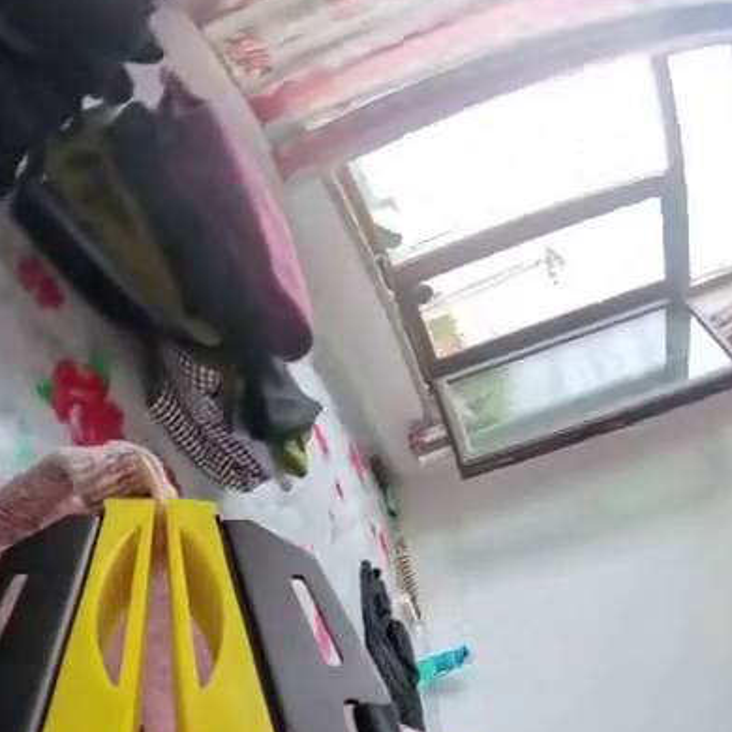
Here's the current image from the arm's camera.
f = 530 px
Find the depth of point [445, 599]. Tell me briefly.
Roughly 7.7 ft.
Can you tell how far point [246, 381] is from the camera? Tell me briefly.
2.4 ft from the camera.
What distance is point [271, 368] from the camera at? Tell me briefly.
Around 2.5 ft.
